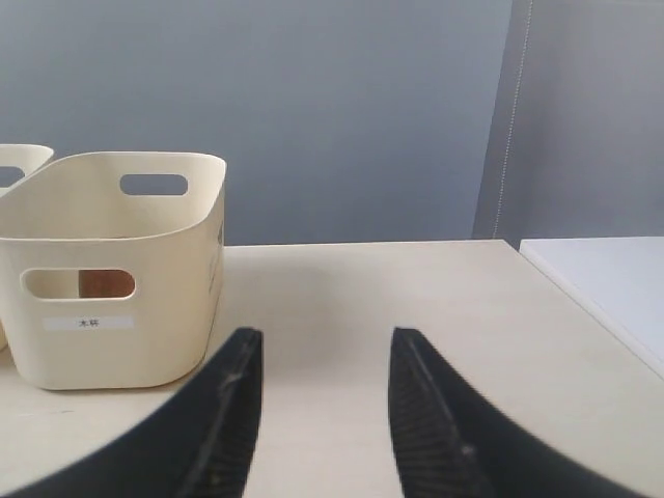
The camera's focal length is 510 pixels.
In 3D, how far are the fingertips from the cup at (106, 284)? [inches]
17.1

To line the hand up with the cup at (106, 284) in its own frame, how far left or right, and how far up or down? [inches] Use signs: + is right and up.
[-8.3, -6.0]

